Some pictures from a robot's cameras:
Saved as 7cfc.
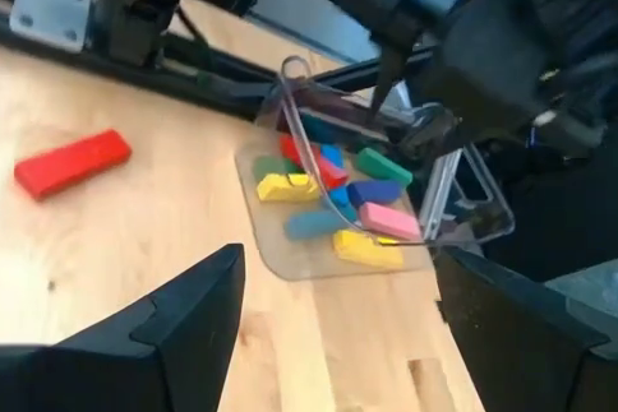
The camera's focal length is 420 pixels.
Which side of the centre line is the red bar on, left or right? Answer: left
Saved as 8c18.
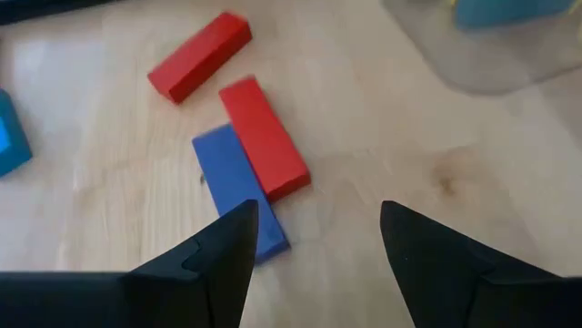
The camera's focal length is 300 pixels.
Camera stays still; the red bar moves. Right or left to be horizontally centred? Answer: right
